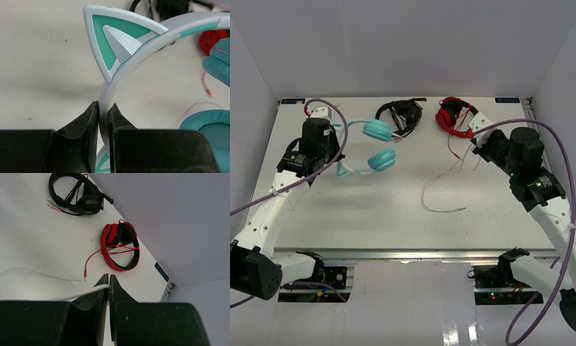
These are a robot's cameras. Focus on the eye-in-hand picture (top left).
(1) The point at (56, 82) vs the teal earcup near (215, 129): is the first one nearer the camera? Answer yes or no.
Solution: no
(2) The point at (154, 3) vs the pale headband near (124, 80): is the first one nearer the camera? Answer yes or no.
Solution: no
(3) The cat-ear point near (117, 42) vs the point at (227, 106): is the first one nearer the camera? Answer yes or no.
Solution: yes
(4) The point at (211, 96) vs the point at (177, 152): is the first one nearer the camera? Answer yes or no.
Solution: no
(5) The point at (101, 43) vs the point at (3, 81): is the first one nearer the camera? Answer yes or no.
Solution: yes
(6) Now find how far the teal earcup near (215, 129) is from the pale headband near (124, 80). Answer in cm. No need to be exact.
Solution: 14
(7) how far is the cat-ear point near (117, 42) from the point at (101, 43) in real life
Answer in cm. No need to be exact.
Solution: 1
